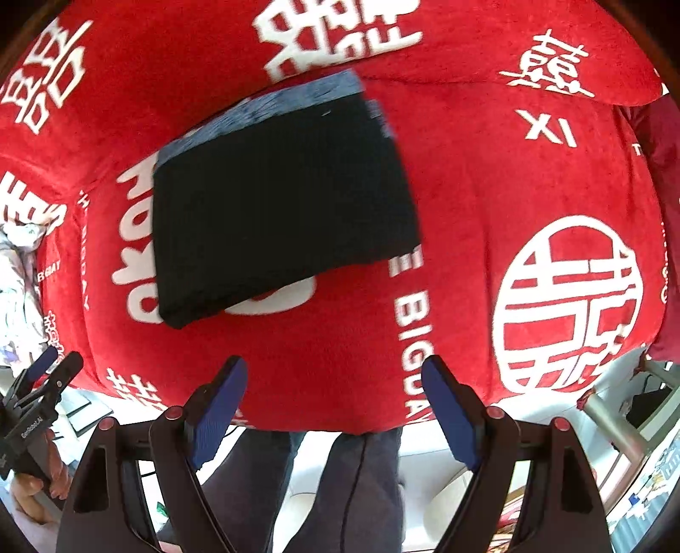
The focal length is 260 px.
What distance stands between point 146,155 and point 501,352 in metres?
0.612

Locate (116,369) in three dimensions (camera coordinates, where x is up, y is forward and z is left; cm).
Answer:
(-16.6, 38.1, 45.3)

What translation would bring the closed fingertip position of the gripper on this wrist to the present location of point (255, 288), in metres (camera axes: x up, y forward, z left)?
(0.037, 0.105, 0.075)

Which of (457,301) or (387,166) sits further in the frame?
(457,301)

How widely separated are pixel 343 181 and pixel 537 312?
28.6 centimetres

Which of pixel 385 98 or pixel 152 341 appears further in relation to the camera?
pixel 152 341

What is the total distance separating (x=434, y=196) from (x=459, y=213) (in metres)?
0.036

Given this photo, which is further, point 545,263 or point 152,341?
point 152,341

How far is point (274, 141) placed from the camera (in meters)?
0.213

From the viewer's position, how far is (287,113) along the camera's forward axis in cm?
20.6

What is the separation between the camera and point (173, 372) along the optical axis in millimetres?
345

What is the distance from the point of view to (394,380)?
0.966 ft

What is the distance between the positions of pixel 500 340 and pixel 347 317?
0.663ft

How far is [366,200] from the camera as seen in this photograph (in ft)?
0.704

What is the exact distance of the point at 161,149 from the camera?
236 mm

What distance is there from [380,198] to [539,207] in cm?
22.5

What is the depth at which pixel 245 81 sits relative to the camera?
228mm

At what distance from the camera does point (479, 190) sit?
0.269 meters

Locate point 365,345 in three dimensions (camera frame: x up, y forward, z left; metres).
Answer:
(-0.063, 0.289, -0.033)

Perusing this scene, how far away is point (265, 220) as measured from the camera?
222mm

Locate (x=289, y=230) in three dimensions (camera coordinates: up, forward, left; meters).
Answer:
(0.050, 0.221, 0.040)

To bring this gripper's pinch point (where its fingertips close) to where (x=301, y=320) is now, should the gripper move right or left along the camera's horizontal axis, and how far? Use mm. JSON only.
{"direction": "left", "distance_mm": 39}

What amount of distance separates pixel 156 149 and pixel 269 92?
0.695ft

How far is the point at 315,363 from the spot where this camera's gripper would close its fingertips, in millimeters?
182

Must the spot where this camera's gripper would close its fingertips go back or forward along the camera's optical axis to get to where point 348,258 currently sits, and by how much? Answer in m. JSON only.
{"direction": "forward", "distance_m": 0.091}
